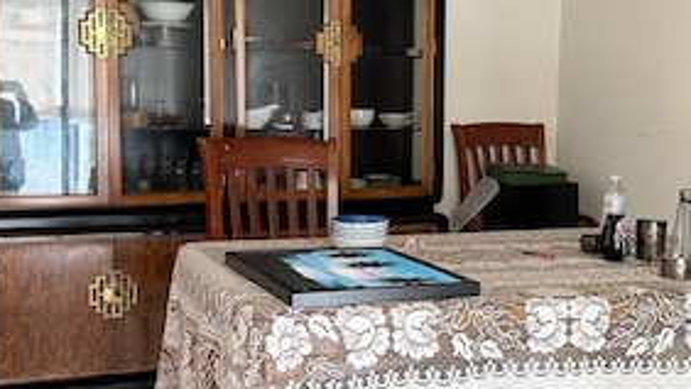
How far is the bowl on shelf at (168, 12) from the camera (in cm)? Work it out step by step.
Edges: (140, 8), (196, 8)
True span ~ 20.9 cm
Span in pixels = 196 - 140 = 56 px
Focal length ~ 1060 px
Distance = focal length * true span / span in pixels = 1060 * 20.9 / 56 = 395.6 cm
